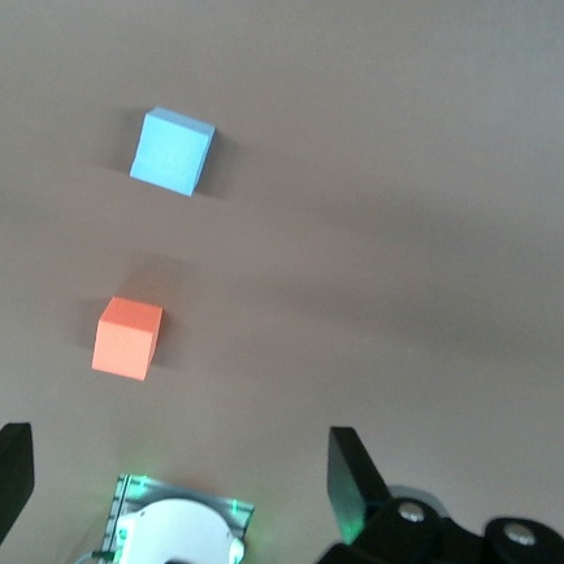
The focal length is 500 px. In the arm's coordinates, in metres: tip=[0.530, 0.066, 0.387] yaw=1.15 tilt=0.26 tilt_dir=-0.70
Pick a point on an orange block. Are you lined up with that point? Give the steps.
Orange block: pixel (128, 329)
Going straight down, the gripper lands at: (231, 177)
Error right in the image ≈ -0.110 m
Error up in the image ≈ -0.154 m
Image right, in the arm's axes = (cos(yaw), sin(yaw)) = (cos(1.15), sin(1.15)) = (0.408, 0.913)
Image up, in the arm's axes = (-sin(yaw), cos(yaw)) = (-0.913, 0.408)
Move = error right * image right + error up * image up = -0.110 * (0.408, 0.913) + (-0.154) * (-0.913, 0.408) = (0.096, -0.163) m
New position = tip + move = (0.530, 0.066) + (0.096, -0.163) = (0.626, -0.097) m
Length of the move = sqrt(0.096^2 + (-0.163)^2) = 0.189 m
Lined up (within 0.02 m)? 0.189 >= 0.02, so no
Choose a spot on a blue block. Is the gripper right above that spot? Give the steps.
Blue block: pixel (173, 144)
Going straight down, the gripper lands at: (231, 177)
Error right in the image ≈ -0.051 m
Error up in the image ≈ 0.043 m
Image right, in the arm's axes = (cos(yaw), sin(yaw)) = (cos(1.15), sin(1.15)) = (0.408, 0.913)
Image up, in the arm's axes = (-sin(yaw), cos(yaw)) = (-0.913, 0.408)
Move = error right * image right + error up * image up = -0.051 * (0.408, 0.913) + 0.043 * (-0.913, 0.408) = (-0.060, -0.029) m
New position = tip + move = (0.530, 0.066) + (-0.060, -0.029) = (0.470, 0.037) m
Length of the move = sqrt((-0.060)^2 + (-0.029)^2) = 0.067 m
Lined up (within 0.02 m)? 0.067 >= 0.02, so no
